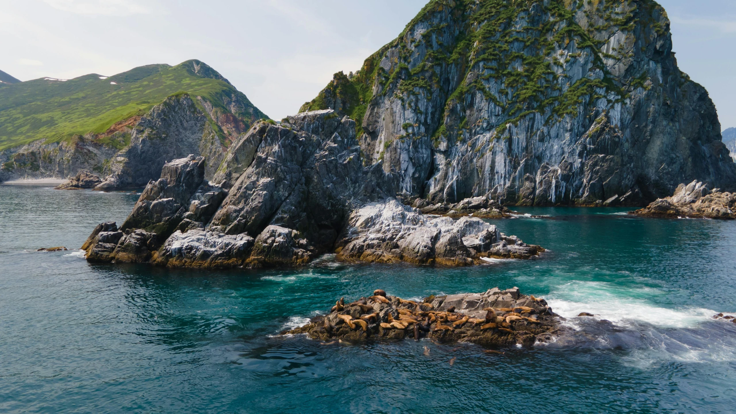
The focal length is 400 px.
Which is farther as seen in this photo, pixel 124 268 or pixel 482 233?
pixel 482 233

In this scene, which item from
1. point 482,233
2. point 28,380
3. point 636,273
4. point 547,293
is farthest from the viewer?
point 482,233

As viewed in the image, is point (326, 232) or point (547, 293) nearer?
point (547, 293)

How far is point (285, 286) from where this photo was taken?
4644 centimetres

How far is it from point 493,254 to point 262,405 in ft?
147

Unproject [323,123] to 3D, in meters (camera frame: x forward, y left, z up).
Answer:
(76.19, 8.39, 15.83)

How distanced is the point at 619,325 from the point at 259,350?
2954 centimetres

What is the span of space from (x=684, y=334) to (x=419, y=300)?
71.9ft

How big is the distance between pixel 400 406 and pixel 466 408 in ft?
12.6

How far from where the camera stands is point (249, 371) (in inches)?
1072

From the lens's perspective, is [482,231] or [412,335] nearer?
[412,335]

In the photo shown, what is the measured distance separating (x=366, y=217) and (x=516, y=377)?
4172 cm

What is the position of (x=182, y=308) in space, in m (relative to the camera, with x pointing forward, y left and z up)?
(39.06, 18.13, -9.94)

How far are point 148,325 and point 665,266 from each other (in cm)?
6173

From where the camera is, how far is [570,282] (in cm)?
4662

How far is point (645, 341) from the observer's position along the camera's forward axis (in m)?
31.0

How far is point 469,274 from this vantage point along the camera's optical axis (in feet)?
165

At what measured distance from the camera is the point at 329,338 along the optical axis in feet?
107

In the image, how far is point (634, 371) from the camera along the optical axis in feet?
88.1

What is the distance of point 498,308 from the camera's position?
35.4 metres

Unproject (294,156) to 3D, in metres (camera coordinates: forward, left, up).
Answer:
(67.00, 12.34, 8.49)

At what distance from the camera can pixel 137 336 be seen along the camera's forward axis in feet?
108

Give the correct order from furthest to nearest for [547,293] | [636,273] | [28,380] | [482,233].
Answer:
[482,233] → [636,273] → [547,293] → [28,380]
